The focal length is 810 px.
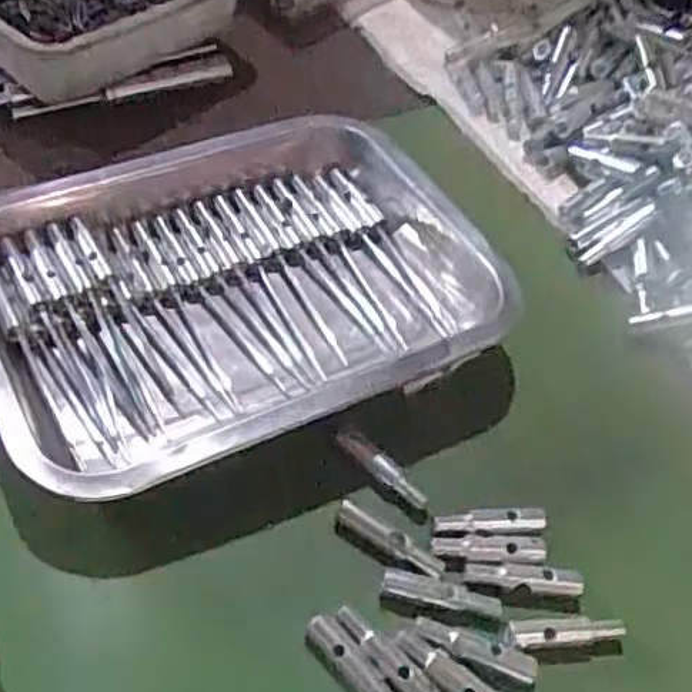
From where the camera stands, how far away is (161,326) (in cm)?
41.3

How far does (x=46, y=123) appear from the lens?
0.50 meters

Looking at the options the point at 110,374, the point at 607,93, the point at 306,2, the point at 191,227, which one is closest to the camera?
the point at 110,374

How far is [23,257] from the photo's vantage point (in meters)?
0.40

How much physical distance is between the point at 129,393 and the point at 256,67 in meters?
0.30

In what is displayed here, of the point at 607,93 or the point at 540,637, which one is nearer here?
the point at 540,637

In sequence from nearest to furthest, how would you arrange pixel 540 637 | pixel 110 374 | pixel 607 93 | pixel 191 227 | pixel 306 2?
1. pixel 540 637
2. pixel 110 374
3. pixel 191 227
4. pixel 607 93
5. pixel 306 2

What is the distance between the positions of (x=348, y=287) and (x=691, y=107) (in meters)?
0.26

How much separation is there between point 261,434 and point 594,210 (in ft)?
0.88

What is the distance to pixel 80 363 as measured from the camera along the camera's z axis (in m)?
0.39

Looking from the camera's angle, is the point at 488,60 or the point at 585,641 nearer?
the point at 585,641

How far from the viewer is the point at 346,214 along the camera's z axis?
471 millimetres

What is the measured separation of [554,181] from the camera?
52.1 cm

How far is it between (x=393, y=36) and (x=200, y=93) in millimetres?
161

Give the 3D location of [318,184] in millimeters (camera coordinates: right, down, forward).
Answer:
(-17, -94, 482)

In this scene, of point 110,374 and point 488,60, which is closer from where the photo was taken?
point 110,374

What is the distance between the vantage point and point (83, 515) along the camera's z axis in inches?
13.55

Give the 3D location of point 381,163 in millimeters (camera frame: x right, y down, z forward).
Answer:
(19, -105, 478)

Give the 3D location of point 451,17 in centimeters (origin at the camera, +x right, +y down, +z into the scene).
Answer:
(7.6, -24.1, 62.2)

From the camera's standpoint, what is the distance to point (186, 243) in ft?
1.44

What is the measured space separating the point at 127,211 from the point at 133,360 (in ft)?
0.33

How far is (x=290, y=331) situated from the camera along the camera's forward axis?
43.3cm

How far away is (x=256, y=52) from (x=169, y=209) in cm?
18.1
